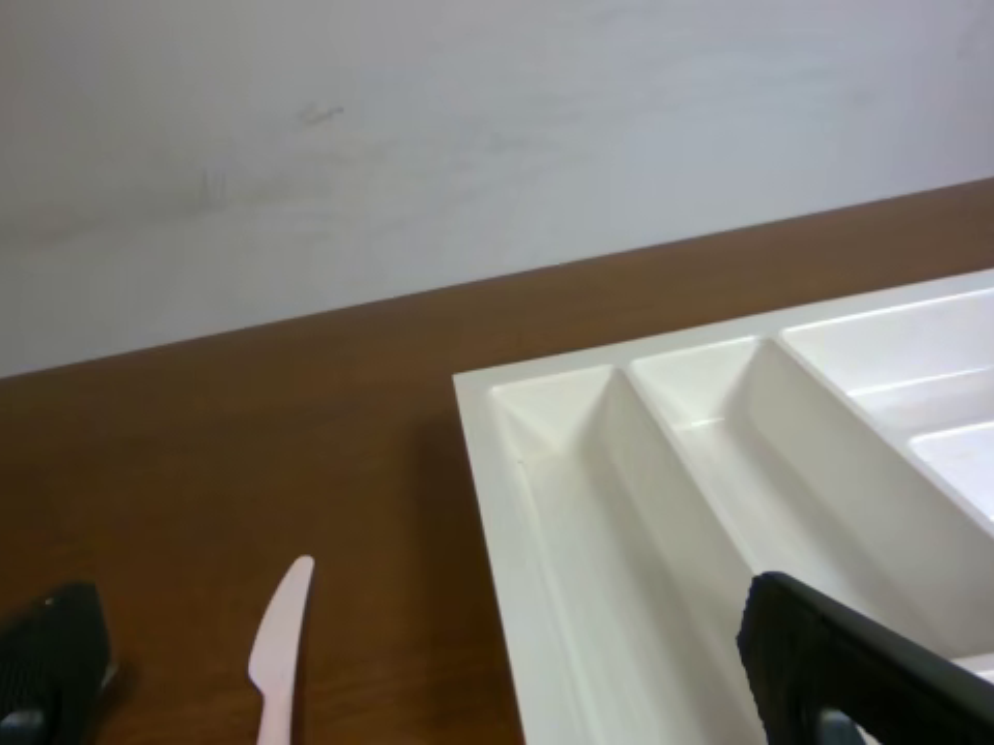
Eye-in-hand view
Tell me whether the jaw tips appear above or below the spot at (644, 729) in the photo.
In the photo, the jaw tips are above the spot at (644, 729).
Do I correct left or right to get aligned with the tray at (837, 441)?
Easy: right.
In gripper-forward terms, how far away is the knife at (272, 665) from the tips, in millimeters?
I'd say 140 mm.
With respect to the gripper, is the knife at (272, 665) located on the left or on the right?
The knife at (272, 665)? left.
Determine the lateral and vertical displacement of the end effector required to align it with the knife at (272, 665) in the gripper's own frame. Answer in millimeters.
It's 69 mm left and 176 mm down.
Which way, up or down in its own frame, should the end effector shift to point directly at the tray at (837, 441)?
You'd move down.
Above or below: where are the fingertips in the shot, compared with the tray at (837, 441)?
The fingertips appear below the tray at (837, 441) in the shot.
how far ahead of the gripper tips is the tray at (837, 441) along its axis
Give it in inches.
Close to 7.7 in.
